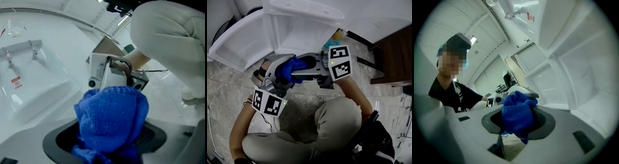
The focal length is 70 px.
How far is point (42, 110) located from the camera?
0.147m

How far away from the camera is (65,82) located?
222mm

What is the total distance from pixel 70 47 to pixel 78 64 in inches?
14.54

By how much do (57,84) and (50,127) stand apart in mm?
142

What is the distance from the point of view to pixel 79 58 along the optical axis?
0.927 m

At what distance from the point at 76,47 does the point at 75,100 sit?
1.056 meters

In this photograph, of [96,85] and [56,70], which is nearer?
[96,85]

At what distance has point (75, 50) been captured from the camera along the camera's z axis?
38.73 inches

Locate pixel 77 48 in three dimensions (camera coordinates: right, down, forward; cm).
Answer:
(-41.6, -54.2, 102.9)

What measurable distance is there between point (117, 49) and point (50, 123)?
0.861 metres

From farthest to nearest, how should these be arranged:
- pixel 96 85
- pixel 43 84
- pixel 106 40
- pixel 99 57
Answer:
1. pixel 106 40
2. pixel 43 84
3. pixel 96 85
4. pixel 99 57

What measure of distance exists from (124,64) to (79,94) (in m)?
0.233

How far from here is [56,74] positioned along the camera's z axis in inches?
10.13

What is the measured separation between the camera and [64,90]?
0.215m

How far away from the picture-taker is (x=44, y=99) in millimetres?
153

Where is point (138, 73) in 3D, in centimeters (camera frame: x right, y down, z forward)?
(8.5, -2.0, 15.2)

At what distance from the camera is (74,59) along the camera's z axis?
0.854 meters

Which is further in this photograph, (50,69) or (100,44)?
(100,44)

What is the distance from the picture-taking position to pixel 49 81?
228 millimetres

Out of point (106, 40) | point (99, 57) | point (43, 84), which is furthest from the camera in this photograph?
point (106, 40)

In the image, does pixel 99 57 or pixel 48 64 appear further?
pixel 48 64

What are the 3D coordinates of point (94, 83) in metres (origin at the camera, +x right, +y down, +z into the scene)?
(-0.020, 0.004, 0.168)

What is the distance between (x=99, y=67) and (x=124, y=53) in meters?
0.726
